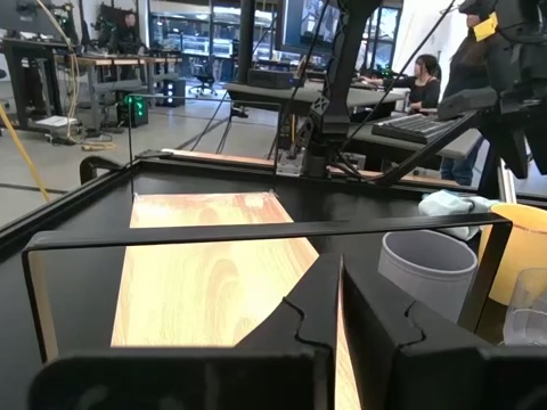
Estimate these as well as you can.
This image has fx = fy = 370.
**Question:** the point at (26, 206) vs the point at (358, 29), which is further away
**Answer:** the point at (26, 206)

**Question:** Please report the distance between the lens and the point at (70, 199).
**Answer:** about 58.5 cm

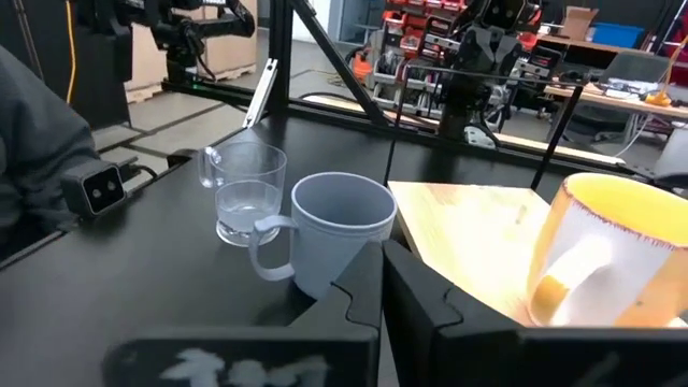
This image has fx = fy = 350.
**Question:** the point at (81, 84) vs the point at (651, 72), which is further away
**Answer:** the point at (651, 72)

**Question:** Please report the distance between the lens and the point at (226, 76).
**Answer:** about 348.9 cm

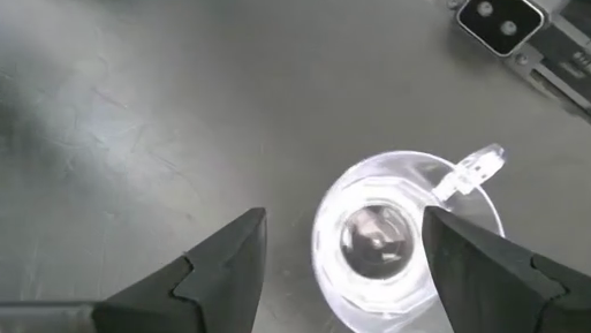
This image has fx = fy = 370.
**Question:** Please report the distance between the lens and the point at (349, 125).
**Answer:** about 24.3 cm

